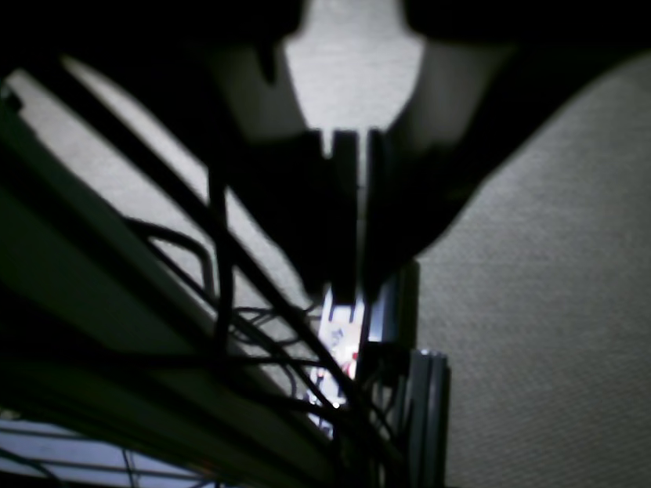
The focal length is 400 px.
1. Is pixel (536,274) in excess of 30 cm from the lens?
Yes.
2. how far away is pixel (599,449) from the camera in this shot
51.2 cm.
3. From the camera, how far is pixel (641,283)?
61.2 cm.
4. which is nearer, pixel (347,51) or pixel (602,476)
Pixel (602,476).
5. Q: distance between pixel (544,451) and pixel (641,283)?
30.2 cm.
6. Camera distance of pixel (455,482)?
52.5 cm.
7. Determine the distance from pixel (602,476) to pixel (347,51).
100.1 cm.
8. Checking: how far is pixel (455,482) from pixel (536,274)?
33.3 cm.
